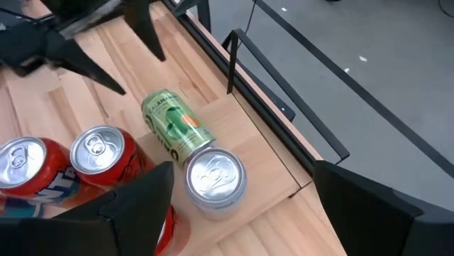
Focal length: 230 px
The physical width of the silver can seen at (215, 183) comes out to 6.6 cm.
